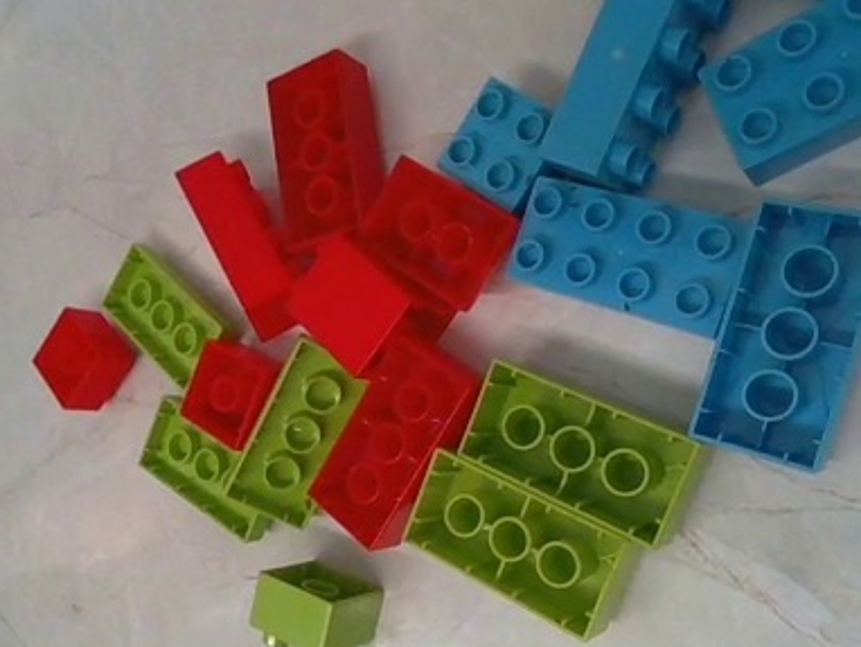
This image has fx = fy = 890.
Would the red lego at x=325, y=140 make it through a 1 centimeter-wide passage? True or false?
False.

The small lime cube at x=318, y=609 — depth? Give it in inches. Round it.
Approx. 11 inches.

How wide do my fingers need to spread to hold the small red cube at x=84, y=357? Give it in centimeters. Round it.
Approx. 4 centimeters.

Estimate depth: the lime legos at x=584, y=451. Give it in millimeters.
Approx. 258 millimeters.

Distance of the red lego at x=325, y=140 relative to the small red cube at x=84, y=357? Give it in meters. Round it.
Approx. 0.14 meters.

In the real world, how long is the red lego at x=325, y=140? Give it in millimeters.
Approx. 62 millimeters.

